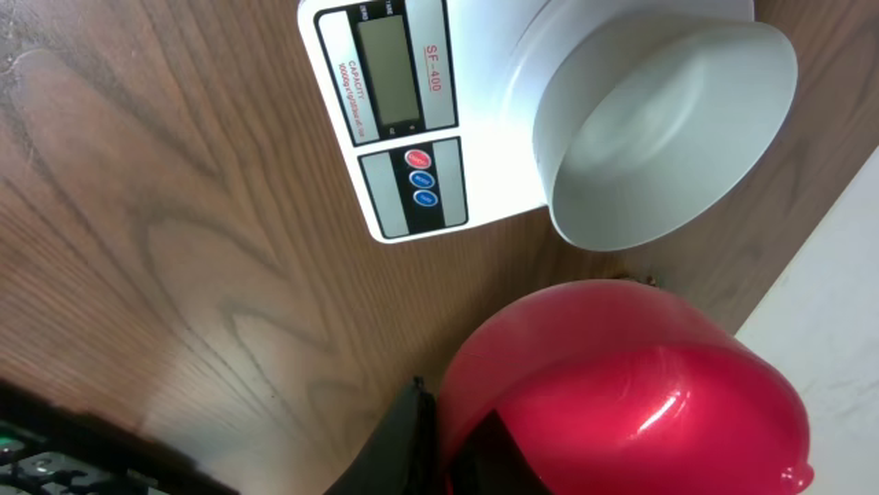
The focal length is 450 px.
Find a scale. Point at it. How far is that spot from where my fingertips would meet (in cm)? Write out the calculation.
Where the fingertips would meet: at (438, 406), depth: about 9.5 cm
Scale: at (464, 83), depth: about 21.4 cm
Ahead = object depth - fingertip depth = 21.4 - 9.5 = 11.9 cm
Right of the fingertips: about 1.1 cm
Down from the fingertips: about -11.3 cm
Total distance = sqrt(ahead^2 + right^2 + down^2) = sqrt(11.9^2 + 1.1^2 + (-11.3)^2) = 16.4 cm
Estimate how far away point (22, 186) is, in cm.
20.9
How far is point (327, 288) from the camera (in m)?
0.324
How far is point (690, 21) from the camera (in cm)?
17.0
